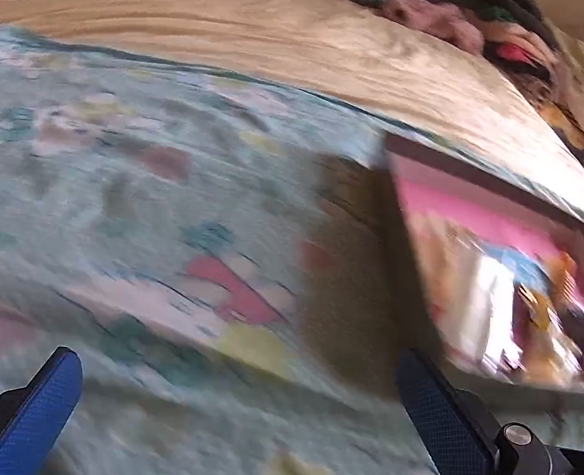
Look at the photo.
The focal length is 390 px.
Query: If I'm looking through this camera, how far away is the spot at pixel <62, 373>?
1: 0.081 m
2: 0.166 m
Result: 1
Query: Next, the distance between the spot at pixel <260, 470> and the tray seen at <545, 399>.
1: 0.328 m
2: 1.216 m
3: 0.632 m
4: 0.170 m
Result: 4
Query: When you look at this photo, can you tell me which of the two, the spot at pixel <539, 103> or the tray seen at <545, 399>, is positioned farther away from the camera that took it?
1: the tray seen at <545, 399>
2: the spot at pixel <539, 103>
Result: 2
